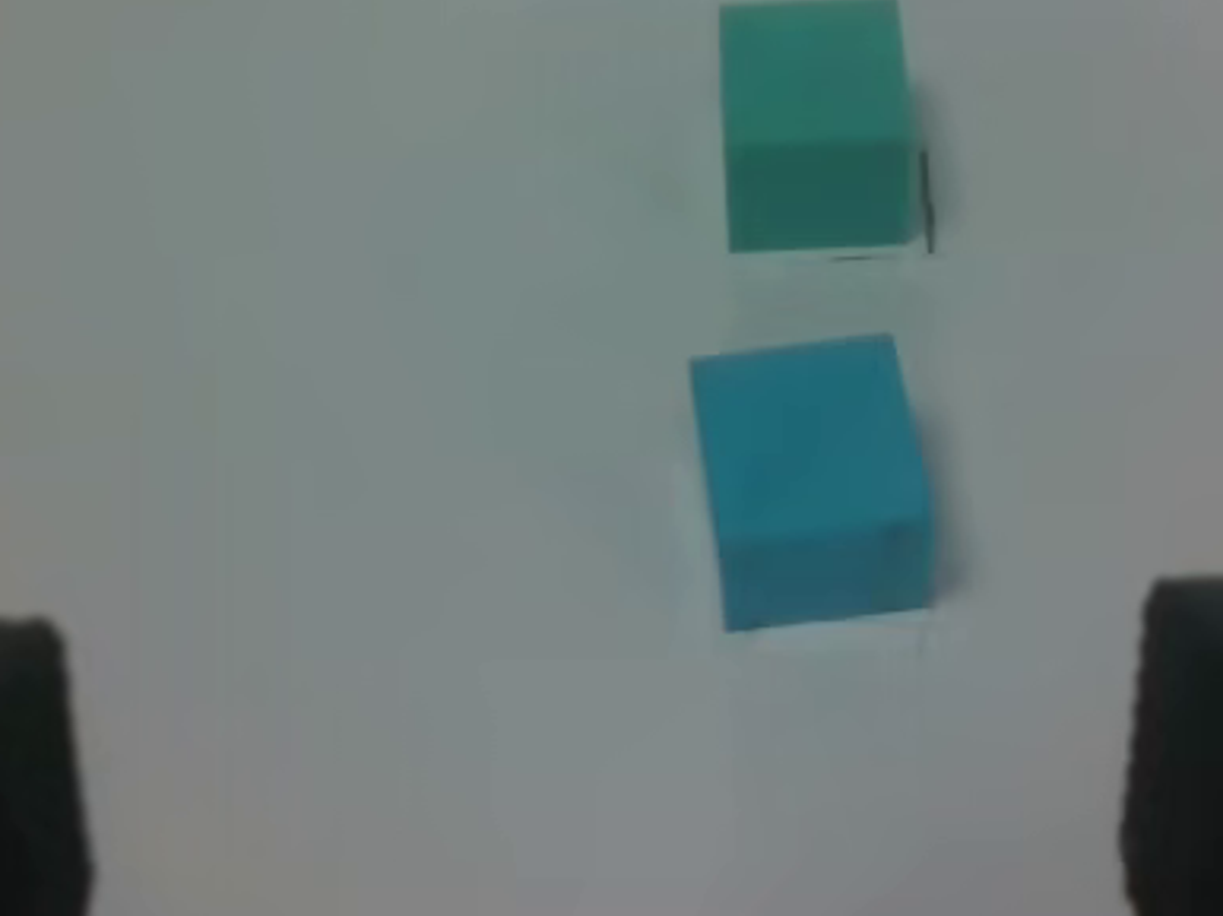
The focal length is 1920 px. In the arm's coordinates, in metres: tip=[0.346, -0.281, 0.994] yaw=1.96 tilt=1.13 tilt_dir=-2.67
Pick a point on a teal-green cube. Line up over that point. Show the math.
Teal-green cube: pixel (815, 125)
Where the gripper would land: below the image
Error right in the image ≈ 0.039 m
Error up in the image ≈ 0.228 m
Image right, in the arm's axes = (cos(yaw), sin(yaw)) = (cos(1.96), sin(1.96)) = (-0.379, 0.925)
Image up, in the arm's axes = (-sin(yaw), cos(yaw)) = (-0.925, -0.379)
Move = error right · image right + error up · image up = 0.039 · (-0.379, 0.925) + 0.228 · (-0.925, -0.379) = (-0.226, -0.050) m
Goal = tip + move = (0.346, -0.281) + (-0.226, -0.050) = (0.120, -0.331) m
Length of the move = √((-0.226)² + (-0.050)²) = 0.231 m
Lined up before the move (within 0.02 m)? 0.231 ≥ 0.02, so no
